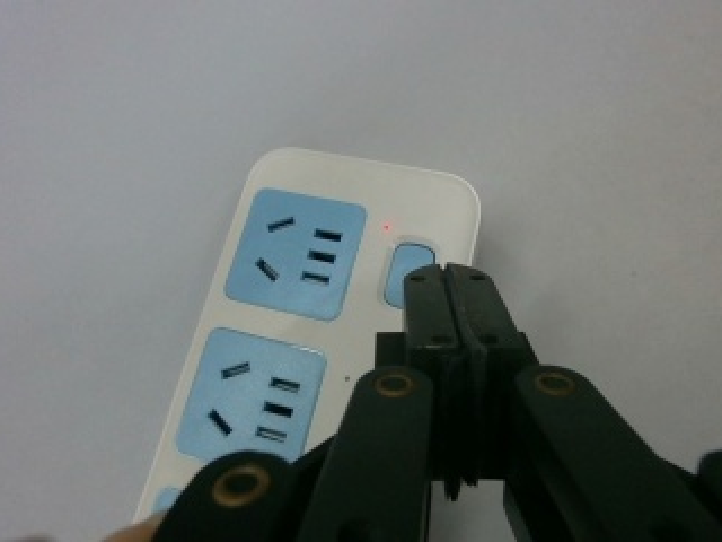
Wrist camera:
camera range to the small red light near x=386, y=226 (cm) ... 13.7
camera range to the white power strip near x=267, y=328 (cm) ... 13.5
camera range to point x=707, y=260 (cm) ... 14.6
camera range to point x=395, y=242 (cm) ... 13.5
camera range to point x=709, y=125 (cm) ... 15.7
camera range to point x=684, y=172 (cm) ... 15.4
